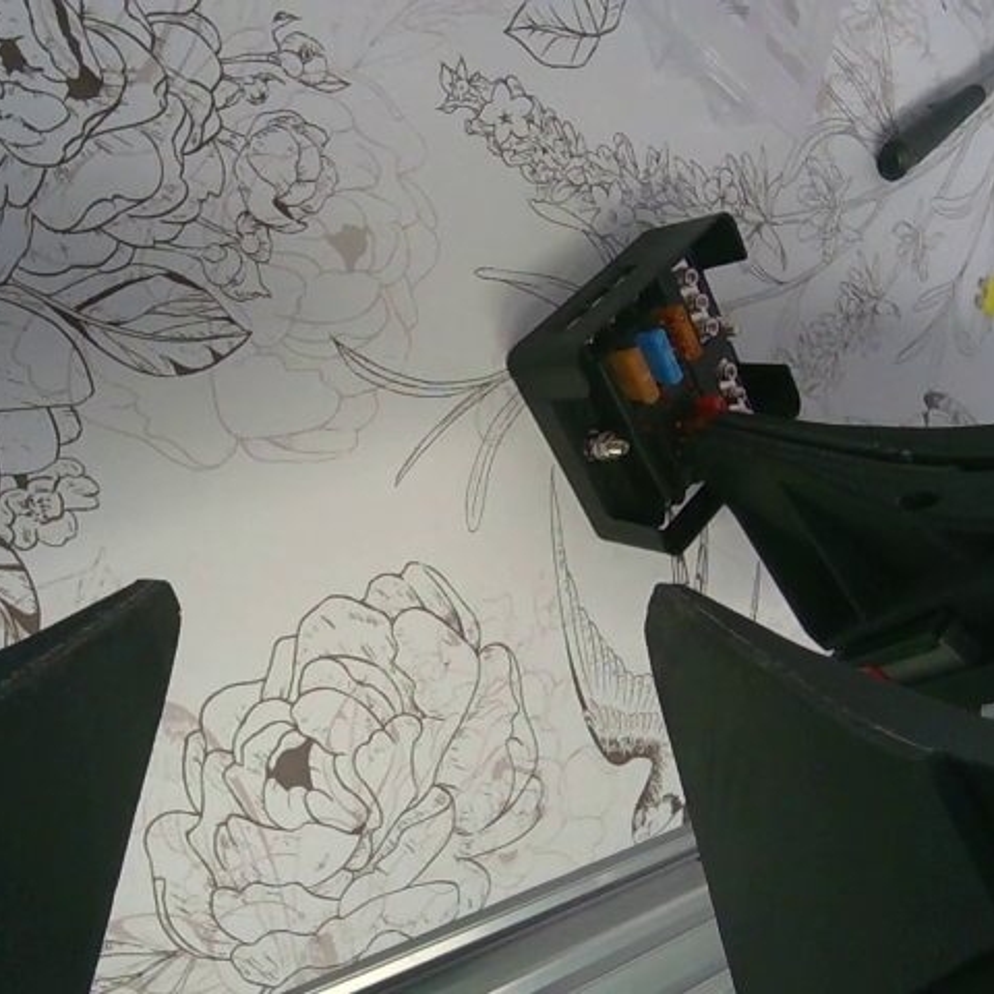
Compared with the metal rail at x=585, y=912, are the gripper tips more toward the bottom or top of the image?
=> top
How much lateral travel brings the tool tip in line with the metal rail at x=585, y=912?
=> right: 7.1 centimeters
